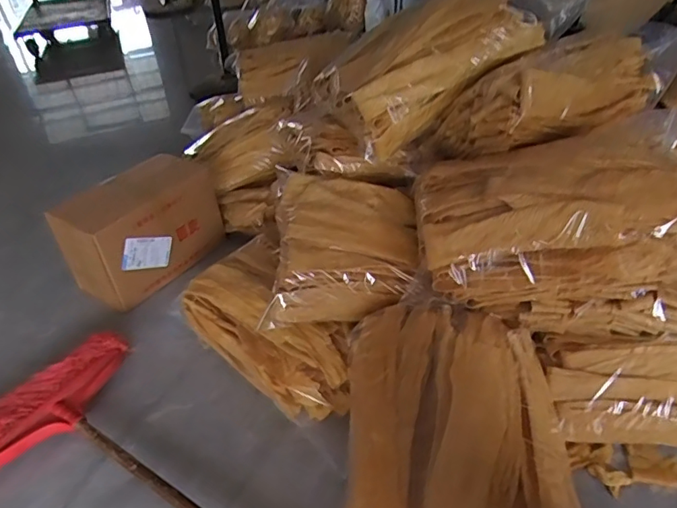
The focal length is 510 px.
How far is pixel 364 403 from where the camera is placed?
0.782m

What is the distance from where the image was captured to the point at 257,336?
928 mm

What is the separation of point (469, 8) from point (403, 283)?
0.534m

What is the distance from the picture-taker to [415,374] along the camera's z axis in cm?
74.3

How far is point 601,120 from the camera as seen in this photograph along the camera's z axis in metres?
0.931

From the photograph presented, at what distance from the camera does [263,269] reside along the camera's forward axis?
3.401 ft

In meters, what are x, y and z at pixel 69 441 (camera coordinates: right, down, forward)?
(-0.491, 0.342, 0.933)

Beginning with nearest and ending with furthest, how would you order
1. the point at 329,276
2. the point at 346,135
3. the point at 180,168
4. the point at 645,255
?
1. the point at 645,255
2. the point at 329,276
3. the point at 346,135
4. the point at 180,168

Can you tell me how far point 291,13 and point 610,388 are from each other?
2.269 m

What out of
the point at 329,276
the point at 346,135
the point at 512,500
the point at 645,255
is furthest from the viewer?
the point at 346,135

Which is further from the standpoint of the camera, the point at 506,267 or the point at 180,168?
the point at 180,168

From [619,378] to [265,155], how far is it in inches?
41.42

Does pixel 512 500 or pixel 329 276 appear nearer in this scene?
pixel 512 500

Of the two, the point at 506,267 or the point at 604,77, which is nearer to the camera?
the point at 506,267

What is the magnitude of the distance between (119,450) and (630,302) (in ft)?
2.833

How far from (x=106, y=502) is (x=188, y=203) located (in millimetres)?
668

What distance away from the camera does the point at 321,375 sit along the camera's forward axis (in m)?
0.849

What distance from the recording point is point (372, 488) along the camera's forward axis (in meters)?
0.691

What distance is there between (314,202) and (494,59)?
425 mm

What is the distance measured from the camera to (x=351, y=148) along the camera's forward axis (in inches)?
42.43

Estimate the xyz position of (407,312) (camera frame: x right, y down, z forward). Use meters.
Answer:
(0.113, 0.096, 0.840)

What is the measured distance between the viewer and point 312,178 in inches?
40.42

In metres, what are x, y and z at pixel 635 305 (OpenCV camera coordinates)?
(0.456, 0.079, 0.786)
